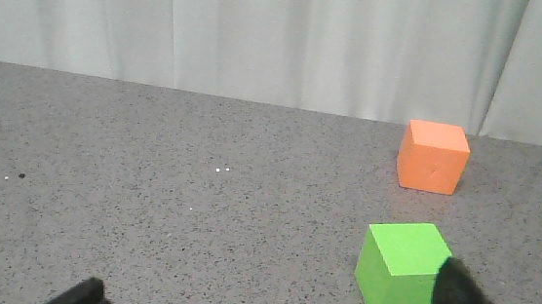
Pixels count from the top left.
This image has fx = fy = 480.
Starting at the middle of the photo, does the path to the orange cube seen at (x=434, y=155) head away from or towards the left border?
away from
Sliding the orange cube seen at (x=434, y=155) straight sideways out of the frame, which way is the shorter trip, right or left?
right
